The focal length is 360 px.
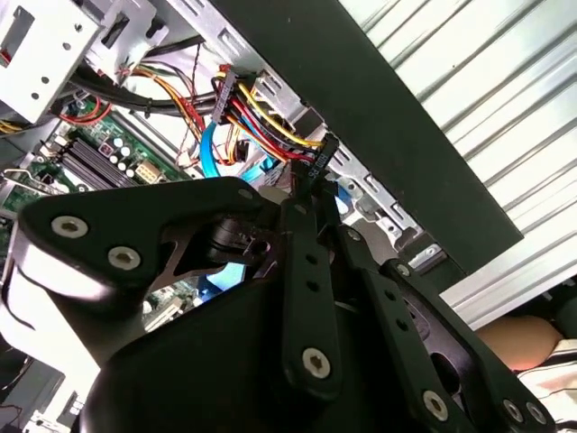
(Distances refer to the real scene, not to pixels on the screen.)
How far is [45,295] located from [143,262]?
0.060ft

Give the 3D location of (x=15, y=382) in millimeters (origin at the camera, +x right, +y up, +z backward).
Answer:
(-258, -159, -336)

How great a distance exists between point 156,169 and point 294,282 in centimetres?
29.6

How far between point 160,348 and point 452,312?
0.284 ft

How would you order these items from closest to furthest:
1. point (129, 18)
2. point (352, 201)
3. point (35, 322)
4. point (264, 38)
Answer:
point (35, 322)
point (264, 38)
point (352, 201)
point (129, 18)

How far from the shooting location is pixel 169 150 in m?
0.343

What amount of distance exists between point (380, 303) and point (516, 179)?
35.1 cm

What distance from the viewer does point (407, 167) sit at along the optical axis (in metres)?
0.174

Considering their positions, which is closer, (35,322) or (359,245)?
(35,322)

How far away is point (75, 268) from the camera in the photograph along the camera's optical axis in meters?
0.063

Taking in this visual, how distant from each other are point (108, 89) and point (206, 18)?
0.133 metres

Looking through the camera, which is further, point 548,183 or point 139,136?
point 548,183

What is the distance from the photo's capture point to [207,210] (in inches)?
3.79

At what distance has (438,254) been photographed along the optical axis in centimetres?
20.2

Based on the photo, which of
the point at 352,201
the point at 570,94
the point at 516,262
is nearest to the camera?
the point at 352,201

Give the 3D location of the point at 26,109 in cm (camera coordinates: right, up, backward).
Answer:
(-12.6, 5.1, -17.1)

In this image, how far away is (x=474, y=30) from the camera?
298mm

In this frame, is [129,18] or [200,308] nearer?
[200,308]

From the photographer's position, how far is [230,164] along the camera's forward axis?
0.302m

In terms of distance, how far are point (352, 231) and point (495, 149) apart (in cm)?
29.2

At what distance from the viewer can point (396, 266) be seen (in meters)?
0.120

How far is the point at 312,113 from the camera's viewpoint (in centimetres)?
16.6

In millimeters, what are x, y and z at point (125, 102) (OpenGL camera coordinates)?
(-119, 83, -261)
